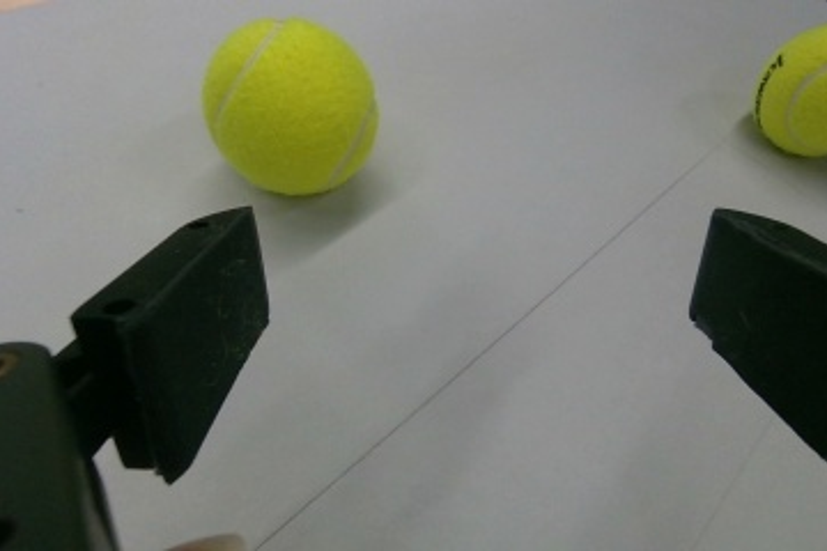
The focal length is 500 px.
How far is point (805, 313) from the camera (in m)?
0.073
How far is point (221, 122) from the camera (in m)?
0.176
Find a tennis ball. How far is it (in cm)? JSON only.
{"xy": [288, 92], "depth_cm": 16.9}
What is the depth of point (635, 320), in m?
0.204
